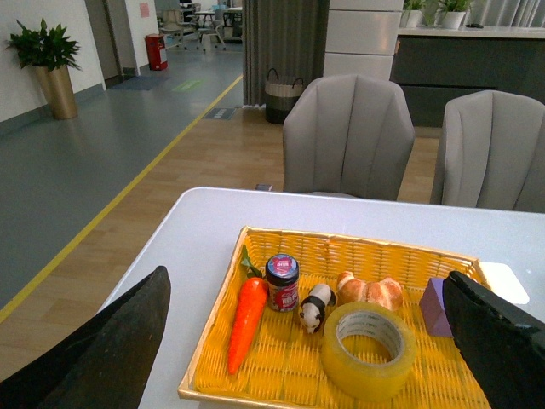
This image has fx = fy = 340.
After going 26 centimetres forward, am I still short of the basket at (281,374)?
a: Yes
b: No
b
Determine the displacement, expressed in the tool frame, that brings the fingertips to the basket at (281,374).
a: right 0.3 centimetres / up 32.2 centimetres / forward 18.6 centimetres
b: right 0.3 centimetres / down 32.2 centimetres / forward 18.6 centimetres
b
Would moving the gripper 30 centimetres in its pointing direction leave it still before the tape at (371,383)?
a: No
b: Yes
a
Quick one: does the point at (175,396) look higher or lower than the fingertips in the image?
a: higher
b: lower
b
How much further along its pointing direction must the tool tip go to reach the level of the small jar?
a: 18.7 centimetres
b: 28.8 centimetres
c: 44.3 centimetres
b
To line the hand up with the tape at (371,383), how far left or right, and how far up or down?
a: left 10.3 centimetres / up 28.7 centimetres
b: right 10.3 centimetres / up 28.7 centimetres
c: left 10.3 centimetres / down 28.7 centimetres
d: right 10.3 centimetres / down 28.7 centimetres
d
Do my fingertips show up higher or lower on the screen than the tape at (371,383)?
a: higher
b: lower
a
